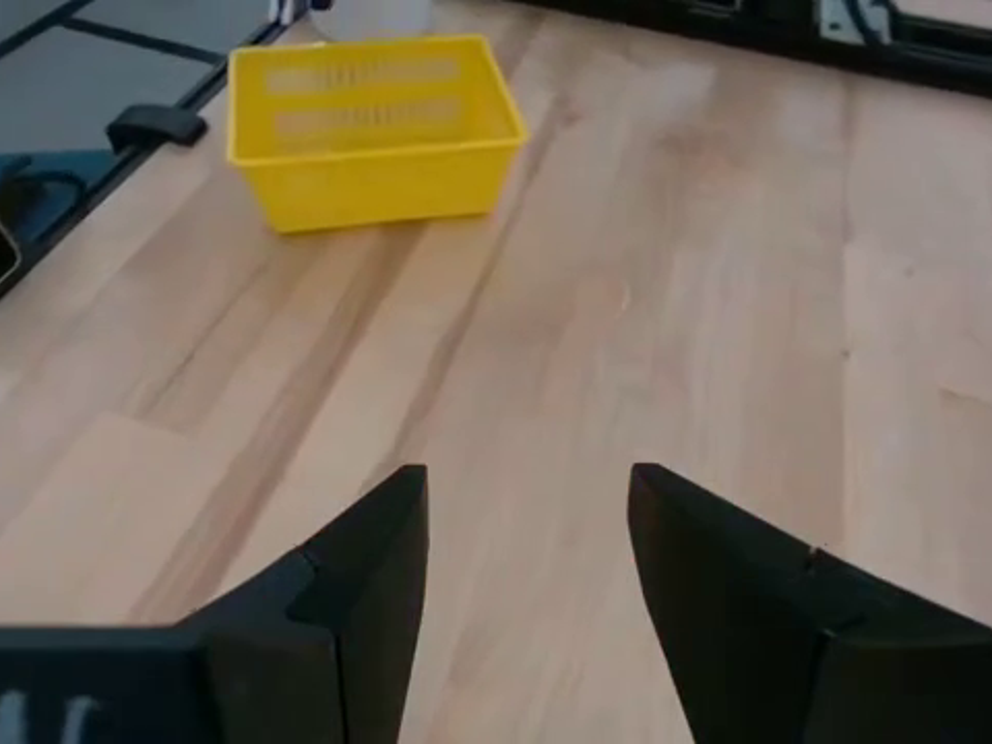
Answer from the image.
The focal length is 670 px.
Query: What is the separation between the fingertips and the yellow basket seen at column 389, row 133? Tell me briefly.
Result: The yellow basket lies roughly 376 millimeters from the fingertips.
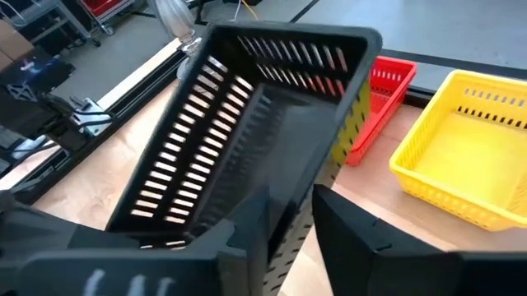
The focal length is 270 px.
Query: What is the separation between the fingertips and the black basket seen at column 268, row 109? Answer in a sentence.
Result: The black basket seen at column 268, row 109 lies roughly 87 millimeters from the fingertips.
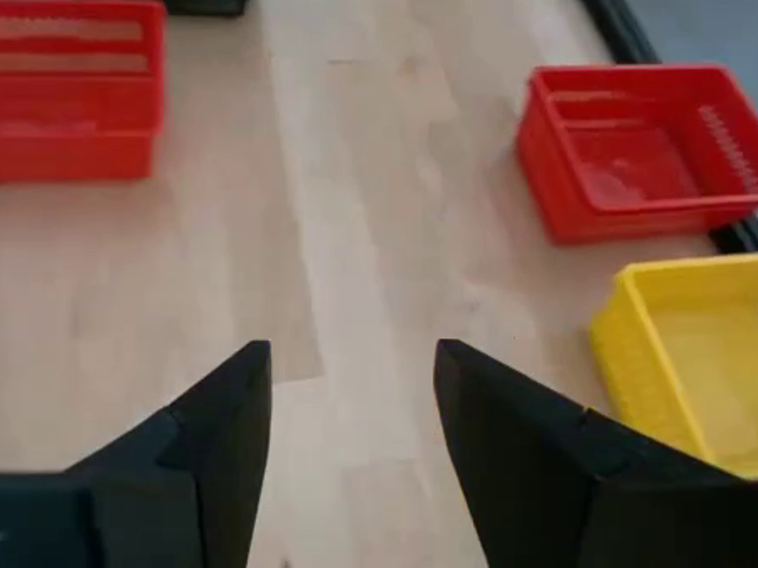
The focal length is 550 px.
Query: What is the separation between the fingertips and the yellow basket seen at column 715, row 326? Answer in a sentence.
Result: The yellow basket seen at column 715, row 326 lies roughly 347 millimeters from the fingertips.
